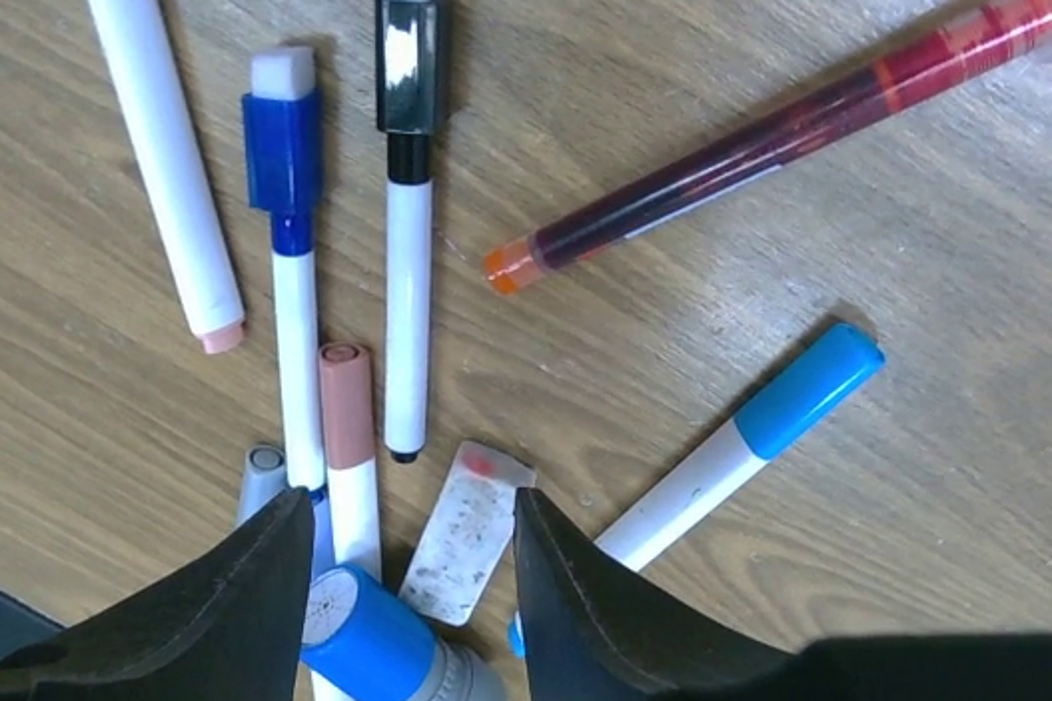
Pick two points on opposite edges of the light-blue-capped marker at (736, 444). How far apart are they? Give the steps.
Real size ≈ 1.2 cm
Opposite edges: (721, 426), (759, 470)
Size in pixels = √((759 − 721)² + (470 − 426)²) = 58 px
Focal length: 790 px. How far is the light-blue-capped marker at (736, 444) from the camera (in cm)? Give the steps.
Distance from the camera = focal length × real size / size in pixels = 790 × 1.2 / 58 = 16.3 cm
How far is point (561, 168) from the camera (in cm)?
15.3
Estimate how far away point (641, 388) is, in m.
0.176
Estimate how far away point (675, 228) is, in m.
0.154
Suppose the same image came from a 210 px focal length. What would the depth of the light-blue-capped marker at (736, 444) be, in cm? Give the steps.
Distance from the camera = focal length × real size / size in pixels = 210 × 1.2 / 58 = 4.3 cm
